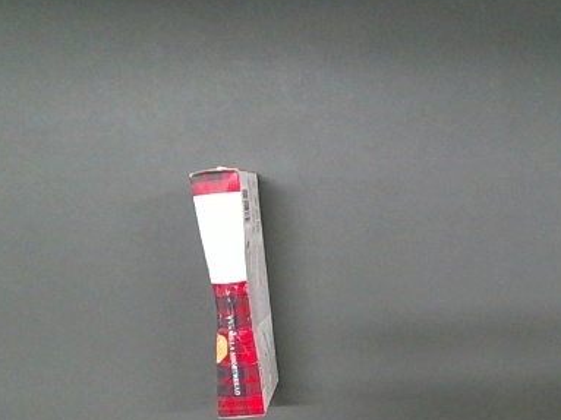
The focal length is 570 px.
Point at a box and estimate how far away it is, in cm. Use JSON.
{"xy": [226, 201], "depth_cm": 43.0}
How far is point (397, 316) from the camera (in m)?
0.54
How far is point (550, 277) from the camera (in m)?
0.53
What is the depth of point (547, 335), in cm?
54.3
